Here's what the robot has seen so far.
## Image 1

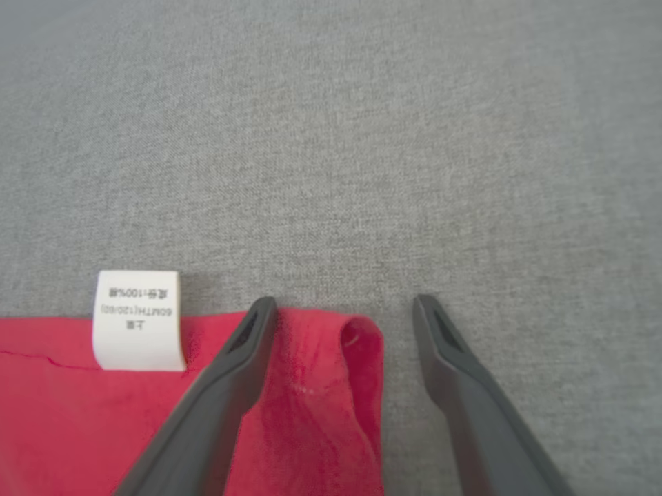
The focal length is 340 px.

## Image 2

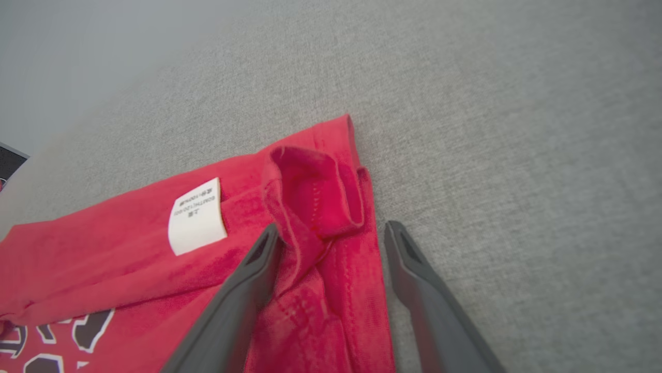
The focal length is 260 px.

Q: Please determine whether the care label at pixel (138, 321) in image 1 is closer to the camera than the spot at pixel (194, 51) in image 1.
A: Yes
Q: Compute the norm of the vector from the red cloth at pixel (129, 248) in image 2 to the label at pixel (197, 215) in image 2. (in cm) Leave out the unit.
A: 4.5
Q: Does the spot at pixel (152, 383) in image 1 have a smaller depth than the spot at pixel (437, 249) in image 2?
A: No
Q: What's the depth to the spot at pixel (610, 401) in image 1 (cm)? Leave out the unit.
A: 7.2
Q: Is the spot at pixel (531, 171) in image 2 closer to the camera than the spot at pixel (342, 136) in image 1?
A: Yes
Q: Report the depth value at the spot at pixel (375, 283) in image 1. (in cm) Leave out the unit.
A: 9.5
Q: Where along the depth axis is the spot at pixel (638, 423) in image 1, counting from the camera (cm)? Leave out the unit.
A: 6.9
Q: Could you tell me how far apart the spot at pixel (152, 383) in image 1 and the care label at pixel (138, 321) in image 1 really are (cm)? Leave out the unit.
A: 2.5
